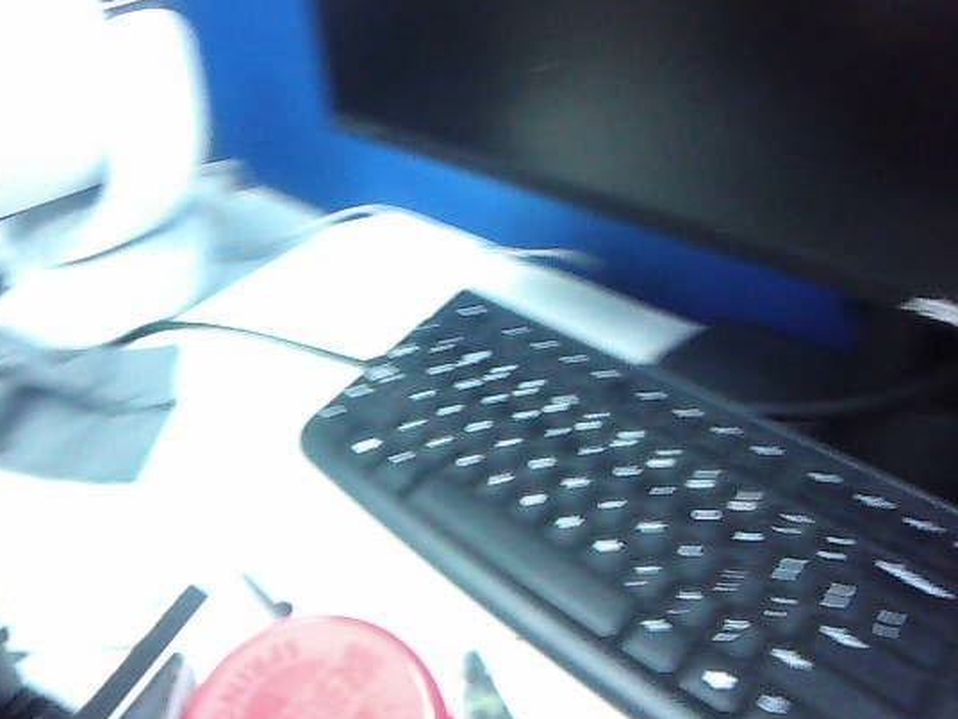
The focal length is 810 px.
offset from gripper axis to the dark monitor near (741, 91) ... right: 12.2 cm, then up: 1.2 cm
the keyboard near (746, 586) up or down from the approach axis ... down
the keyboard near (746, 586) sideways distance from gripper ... right: 14.4 cm
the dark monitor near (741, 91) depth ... 27.9 cm
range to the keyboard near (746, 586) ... 32.4 cm
